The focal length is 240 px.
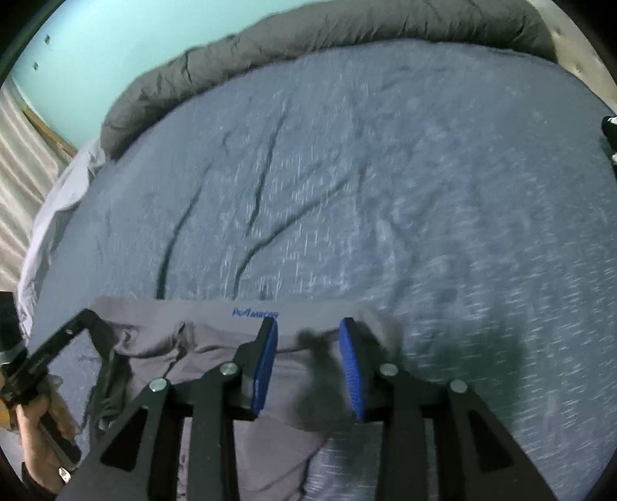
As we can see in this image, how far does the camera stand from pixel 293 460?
4.52 inches

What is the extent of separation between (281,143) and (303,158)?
0.056 metres

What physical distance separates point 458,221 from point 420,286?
0.066 m

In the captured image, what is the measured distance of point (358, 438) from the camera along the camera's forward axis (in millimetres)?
116

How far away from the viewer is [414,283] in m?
0.152

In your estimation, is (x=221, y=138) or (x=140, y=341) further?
(x=221, y=138)

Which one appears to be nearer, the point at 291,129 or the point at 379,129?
the point at 379,129

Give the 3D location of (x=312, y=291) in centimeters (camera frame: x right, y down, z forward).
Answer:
(0.3, 1.9, 17.2)

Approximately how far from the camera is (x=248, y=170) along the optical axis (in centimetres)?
26.6

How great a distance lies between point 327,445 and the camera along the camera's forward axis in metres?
0.118

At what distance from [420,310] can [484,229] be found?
0.283 ft

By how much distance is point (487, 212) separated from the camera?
15.2cm

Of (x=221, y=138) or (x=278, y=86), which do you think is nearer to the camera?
(x=221, y=138)

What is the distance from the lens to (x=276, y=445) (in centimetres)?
12.1

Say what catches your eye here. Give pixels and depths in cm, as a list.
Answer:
- blue-lettered waistband [216,332]: 16.9 cm

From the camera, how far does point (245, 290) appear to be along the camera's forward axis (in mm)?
191

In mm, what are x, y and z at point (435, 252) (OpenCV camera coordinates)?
(92, -10, 156)

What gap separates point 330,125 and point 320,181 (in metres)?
0.107
